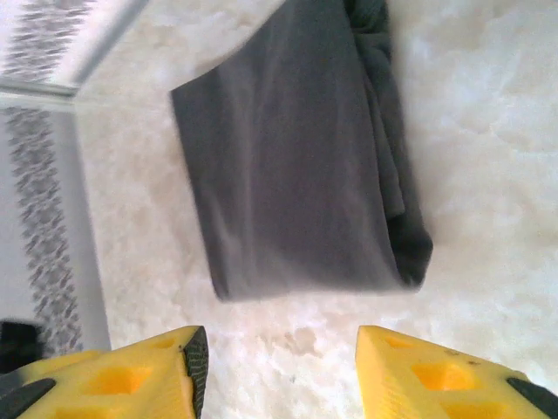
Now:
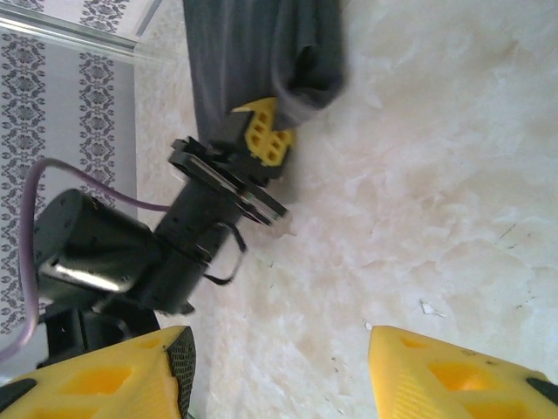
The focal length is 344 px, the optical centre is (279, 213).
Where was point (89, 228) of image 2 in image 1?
moved
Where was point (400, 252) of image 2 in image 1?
hidden
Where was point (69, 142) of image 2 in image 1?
[6, 216]
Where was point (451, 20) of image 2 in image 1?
[497, 187]
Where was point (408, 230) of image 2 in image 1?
hidden
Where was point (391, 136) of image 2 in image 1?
[433, 286]
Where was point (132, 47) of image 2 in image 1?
[72, 95]
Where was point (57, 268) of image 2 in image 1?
moved
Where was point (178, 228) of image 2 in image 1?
moved
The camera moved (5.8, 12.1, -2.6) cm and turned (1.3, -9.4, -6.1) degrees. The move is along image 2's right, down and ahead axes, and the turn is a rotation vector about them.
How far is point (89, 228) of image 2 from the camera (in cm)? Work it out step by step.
In image 1: it moved, so can't triangulate
Depth by eye ≈ 20.8 cm
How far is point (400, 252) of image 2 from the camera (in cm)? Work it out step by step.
In image 1: hidden, so can't triangulate
Depth by eye ≈ 23.3 cm
